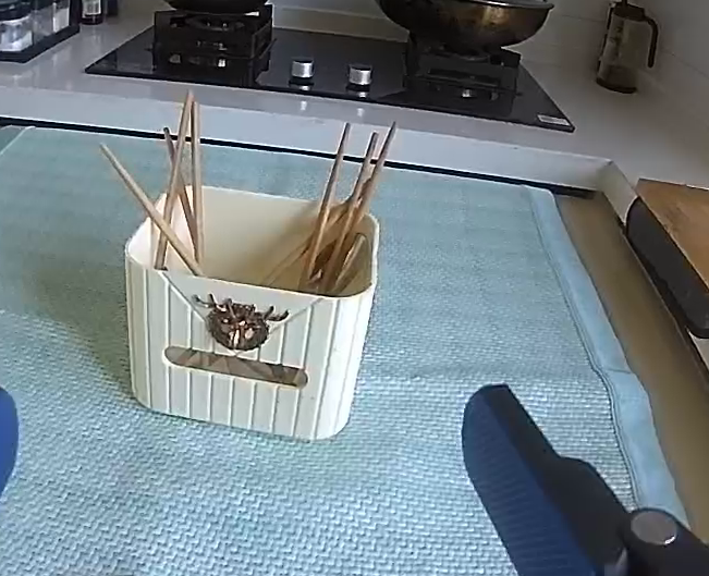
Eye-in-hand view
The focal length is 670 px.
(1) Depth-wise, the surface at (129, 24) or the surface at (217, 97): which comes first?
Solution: the surface at (217, 97)
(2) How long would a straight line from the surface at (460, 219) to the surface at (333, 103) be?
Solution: 10.6 in
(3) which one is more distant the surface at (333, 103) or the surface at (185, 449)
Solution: the surface at (333, 103)
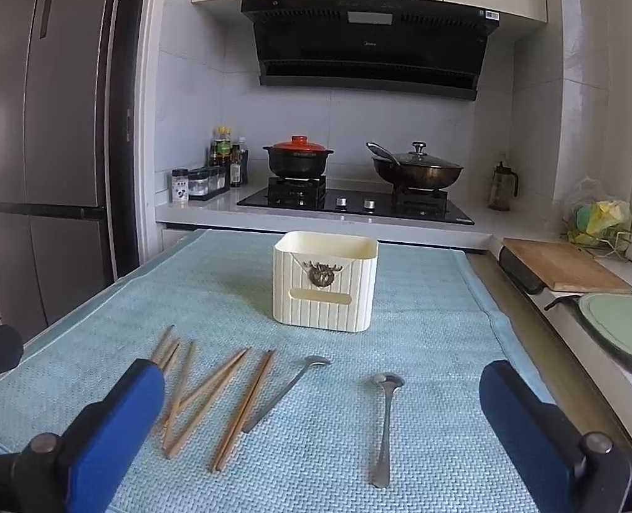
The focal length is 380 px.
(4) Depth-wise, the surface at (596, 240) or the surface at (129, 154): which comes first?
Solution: the surface at (596, 240)
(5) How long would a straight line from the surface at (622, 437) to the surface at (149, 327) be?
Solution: 28.2 in
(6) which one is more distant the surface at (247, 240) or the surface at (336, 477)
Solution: the surface at (247, 240)
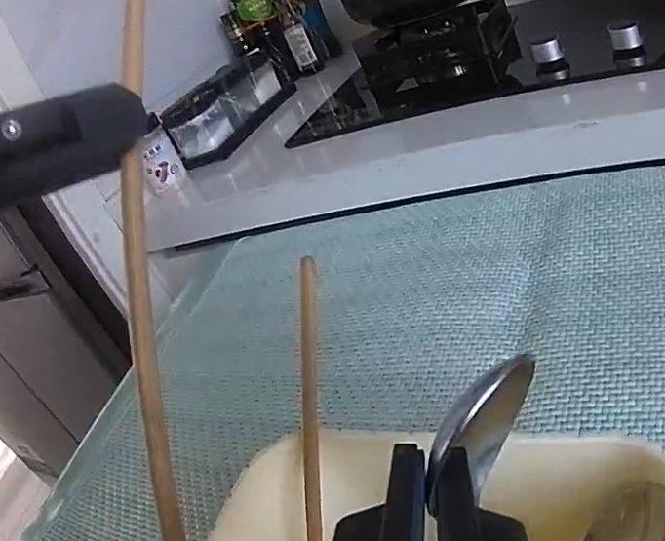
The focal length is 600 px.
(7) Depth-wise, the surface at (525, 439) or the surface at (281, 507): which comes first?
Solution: the surface at (525, 439)
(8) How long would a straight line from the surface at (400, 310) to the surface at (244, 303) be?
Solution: 7.5 in
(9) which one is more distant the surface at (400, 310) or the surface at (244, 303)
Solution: the surface at (244, 303)
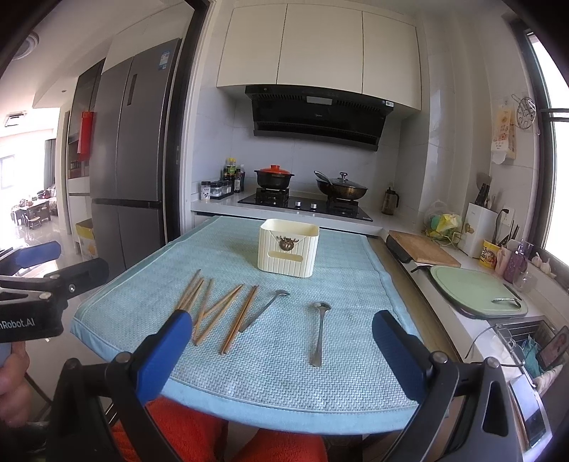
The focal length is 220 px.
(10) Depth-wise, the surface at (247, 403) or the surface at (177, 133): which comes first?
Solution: the surface at (247, 403)
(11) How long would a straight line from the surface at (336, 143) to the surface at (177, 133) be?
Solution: 40.8 in
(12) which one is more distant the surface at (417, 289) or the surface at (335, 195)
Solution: the surface at (335, 195)
